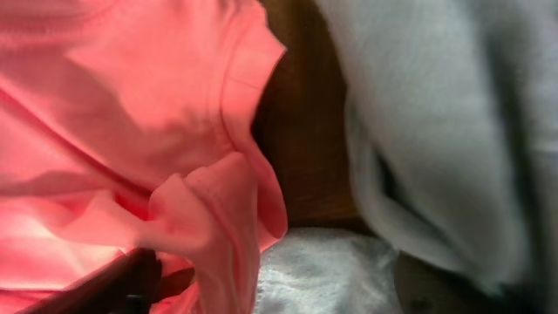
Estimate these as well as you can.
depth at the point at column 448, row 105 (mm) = 66
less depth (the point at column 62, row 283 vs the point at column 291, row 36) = point at column 291, row 36
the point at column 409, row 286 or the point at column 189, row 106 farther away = point at column 189, row 106
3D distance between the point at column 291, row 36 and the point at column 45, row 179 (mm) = 131
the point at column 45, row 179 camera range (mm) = 132
